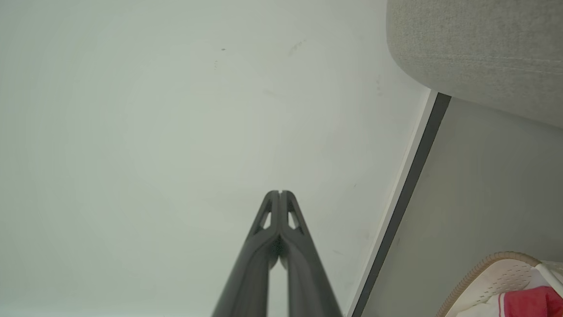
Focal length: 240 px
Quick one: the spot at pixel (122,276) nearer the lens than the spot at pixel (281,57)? No
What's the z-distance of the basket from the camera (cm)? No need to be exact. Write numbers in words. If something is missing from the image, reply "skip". Thirty-seven centimetres
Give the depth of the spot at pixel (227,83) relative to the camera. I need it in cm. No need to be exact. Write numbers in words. Sixty centimetres
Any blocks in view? No
